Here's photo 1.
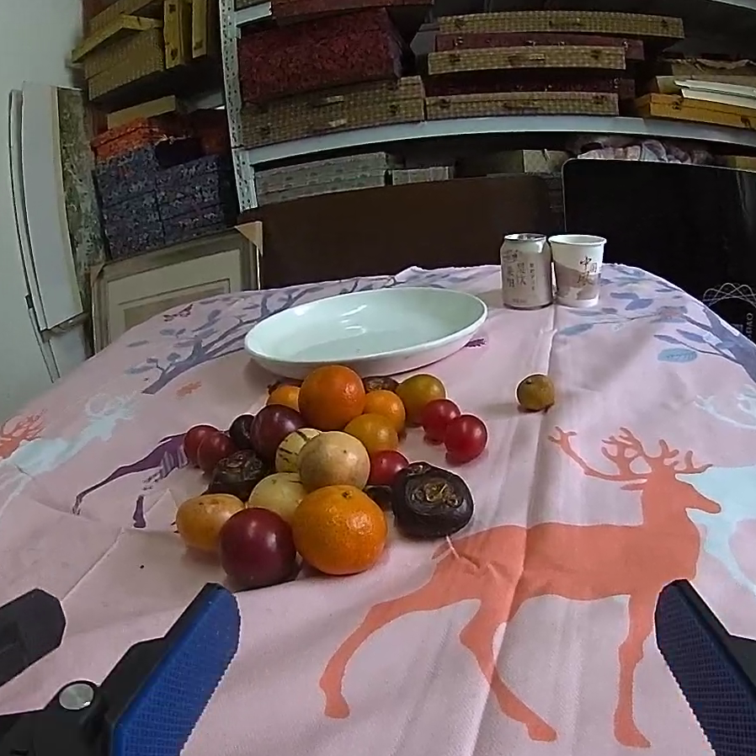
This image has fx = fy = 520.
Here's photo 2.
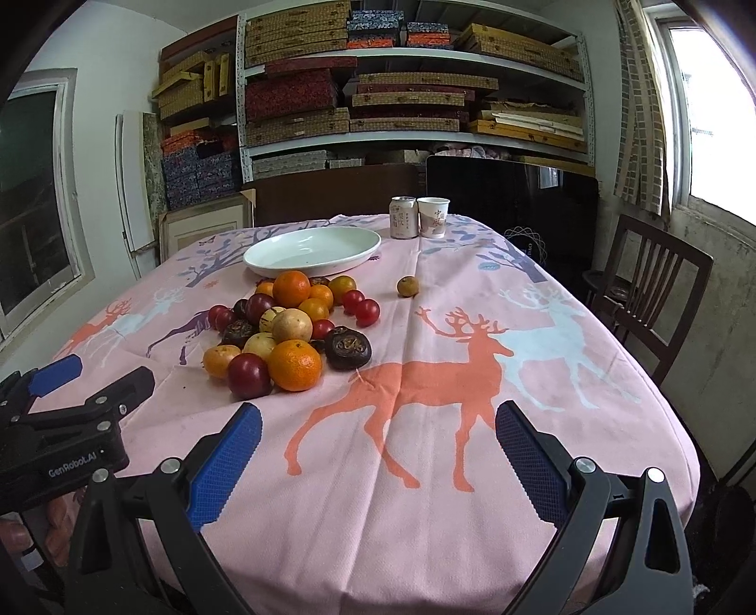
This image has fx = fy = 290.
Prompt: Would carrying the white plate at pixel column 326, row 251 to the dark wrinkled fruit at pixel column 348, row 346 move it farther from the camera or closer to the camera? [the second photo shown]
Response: closer

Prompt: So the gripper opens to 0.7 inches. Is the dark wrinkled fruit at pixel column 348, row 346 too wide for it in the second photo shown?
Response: Yes.

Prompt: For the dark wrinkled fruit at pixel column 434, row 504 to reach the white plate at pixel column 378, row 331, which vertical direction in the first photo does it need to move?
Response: up

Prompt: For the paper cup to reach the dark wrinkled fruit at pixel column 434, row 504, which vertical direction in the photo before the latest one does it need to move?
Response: down

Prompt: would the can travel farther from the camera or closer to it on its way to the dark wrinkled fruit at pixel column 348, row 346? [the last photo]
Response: closer

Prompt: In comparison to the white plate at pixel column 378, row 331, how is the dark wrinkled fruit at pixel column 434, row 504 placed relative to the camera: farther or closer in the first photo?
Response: closer

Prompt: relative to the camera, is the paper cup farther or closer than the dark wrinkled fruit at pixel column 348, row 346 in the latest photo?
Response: farther

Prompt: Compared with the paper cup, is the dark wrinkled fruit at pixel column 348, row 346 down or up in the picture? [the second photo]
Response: down

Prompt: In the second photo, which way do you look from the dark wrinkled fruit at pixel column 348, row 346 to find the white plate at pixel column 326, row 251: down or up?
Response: up

